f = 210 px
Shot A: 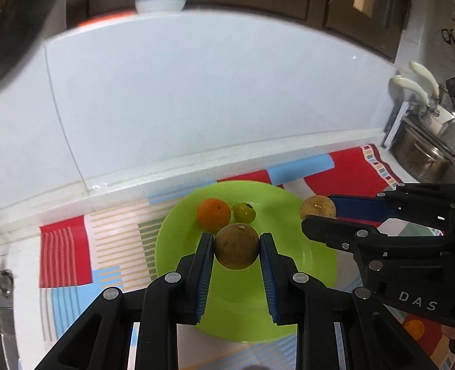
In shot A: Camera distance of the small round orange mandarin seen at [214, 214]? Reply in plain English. The small round orange mandarin seen at [214, 214] has a depth from the camera of 241 mm.
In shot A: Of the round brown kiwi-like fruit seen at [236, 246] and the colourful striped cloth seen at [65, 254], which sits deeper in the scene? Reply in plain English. Out of the round brown kiwi-like fruit seen at [236, 246] and the colourful striped cloth seen at [65, 254], the one further from the camera is the colourful striped cloth.
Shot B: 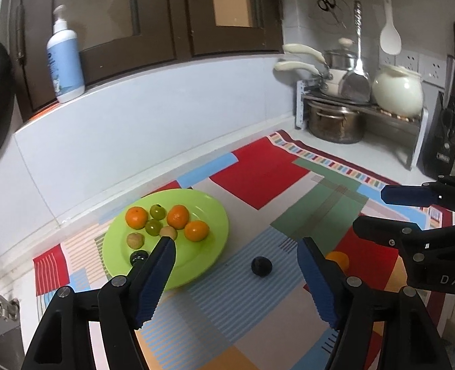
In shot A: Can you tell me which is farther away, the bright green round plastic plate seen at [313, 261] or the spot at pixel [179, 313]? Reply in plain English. Of the bright green round plastic plate seen at [313, 261] and the spot at pixel [179, 313], the one sitting further away is the bright green round plastic plate seen at [313, 261].
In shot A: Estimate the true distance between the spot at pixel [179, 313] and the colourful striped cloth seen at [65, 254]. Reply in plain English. The distance of the spot at pixel [179, 313] from the colourful striped cloth seen at [65, 254] is about 247 mm.
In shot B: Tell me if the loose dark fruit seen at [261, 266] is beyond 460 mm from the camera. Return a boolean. False
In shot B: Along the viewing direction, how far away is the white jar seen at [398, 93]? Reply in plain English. In camera coordinates, the white jar seen at [398, 93] has a depth of 335 mm.
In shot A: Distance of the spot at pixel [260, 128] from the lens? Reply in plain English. In camera coordinates, the spot at pixel [260, 128] has a depth of 302 mm.
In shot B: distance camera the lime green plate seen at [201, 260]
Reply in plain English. Judging by eye, the lime green plate seen at [201, 260] is 269 mm from the camera.
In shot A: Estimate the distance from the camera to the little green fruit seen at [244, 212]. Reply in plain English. Looking through the camera, the little green fruit seen at [244, 212] is about 256 mm away.
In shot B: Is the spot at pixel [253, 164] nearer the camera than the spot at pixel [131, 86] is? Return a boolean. False
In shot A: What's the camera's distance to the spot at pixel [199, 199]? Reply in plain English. The spot at pixel [199, 199] has a depth from the camera of 277 mm.
